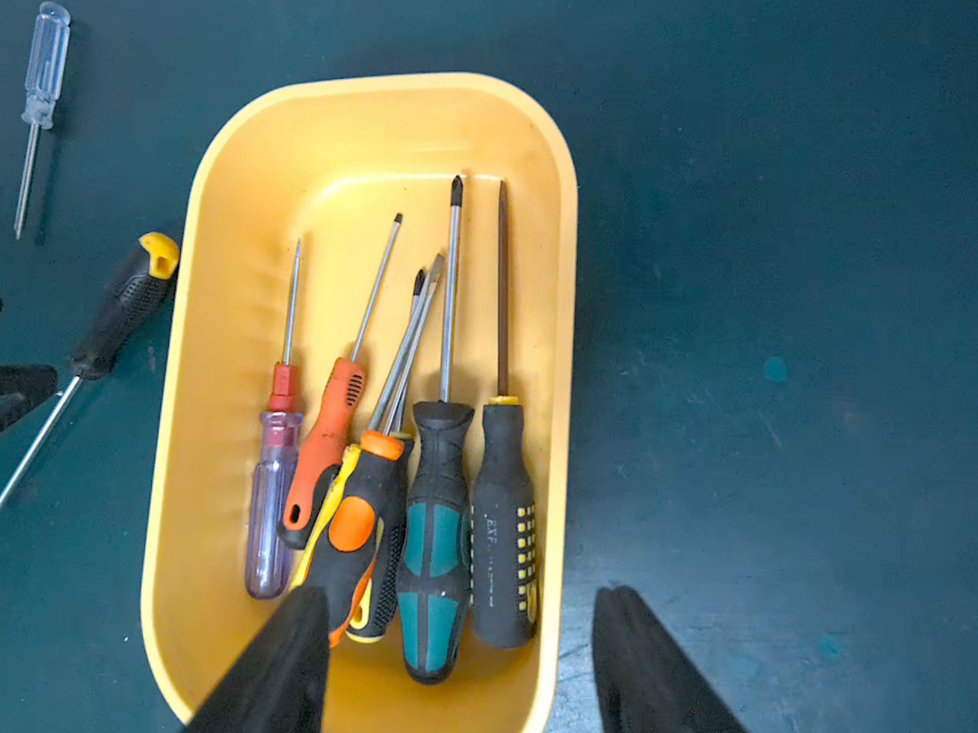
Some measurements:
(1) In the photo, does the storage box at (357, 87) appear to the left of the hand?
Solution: yes
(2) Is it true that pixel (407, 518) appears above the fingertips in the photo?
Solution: Yes.
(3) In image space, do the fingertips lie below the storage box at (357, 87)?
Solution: Yes.
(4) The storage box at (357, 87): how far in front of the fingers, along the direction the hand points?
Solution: Roughly 18.3 cm.
